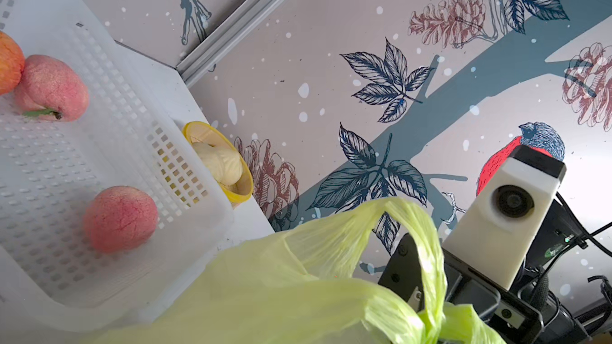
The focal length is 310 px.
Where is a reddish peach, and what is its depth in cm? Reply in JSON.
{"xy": [120, 218], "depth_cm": 31.8}
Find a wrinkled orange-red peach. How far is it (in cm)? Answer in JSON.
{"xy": [51, 88], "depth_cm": 32.8}
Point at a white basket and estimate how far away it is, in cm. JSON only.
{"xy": [6, 177], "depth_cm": 29.4}
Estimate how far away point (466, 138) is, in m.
0.72
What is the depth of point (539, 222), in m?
0.17
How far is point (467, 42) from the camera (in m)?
0.70
